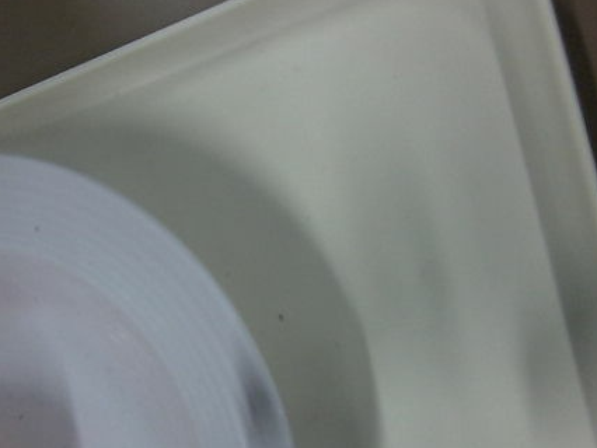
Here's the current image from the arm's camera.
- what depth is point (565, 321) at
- roughly 18.0cm
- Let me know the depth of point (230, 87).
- roughly 21.0cm
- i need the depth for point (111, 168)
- roughly 22.2cm
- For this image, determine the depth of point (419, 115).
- roughly 19.3cm
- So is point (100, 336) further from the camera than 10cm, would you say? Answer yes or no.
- yes
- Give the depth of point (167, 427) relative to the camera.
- roughly 21.2cm
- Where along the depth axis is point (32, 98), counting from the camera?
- roughly 22.0cm
